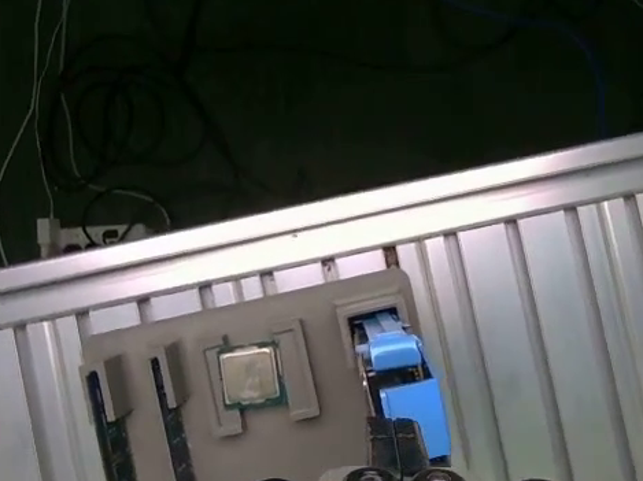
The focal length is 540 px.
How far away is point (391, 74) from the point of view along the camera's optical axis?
3.878 feet

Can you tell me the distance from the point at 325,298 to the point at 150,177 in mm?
965

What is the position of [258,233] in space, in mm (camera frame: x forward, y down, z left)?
(349, -4, 40)

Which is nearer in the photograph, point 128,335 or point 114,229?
point 128,335

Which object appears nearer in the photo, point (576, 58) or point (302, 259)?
point (302, 259)

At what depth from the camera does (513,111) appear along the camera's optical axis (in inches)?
45.90

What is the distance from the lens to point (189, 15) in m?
1.210

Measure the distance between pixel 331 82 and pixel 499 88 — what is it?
1.227 ft

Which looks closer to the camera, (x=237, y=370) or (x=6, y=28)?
(x=237, y=370)

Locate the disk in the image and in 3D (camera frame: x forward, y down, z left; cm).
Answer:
(398, 367), at (18.7, 4.4, -2.7)

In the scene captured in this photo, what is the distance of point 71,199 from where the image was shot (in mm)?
1225

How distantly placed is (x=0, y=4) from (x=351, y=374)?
1.318m

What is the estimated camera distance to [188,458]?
33.5cm

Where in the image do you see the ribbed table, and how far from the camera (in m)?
(583,306), 0.336 m

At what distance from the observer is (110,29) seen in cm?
122.4

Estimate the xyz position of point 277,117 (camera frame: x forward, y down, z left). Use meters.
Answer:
(1.195, -0.271, 0.095)

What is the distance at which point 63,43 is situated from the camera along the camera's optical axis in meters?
1.233

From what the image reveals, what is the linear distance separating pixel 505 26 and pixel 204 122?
70.0 cm

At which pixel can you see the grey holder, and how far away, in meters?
(322, 315), 0.338 meters

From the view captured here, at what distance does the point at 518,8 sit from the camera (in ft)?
3.838

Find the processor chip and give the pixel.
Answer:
(251,376)

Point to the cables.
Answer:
(102, 128)
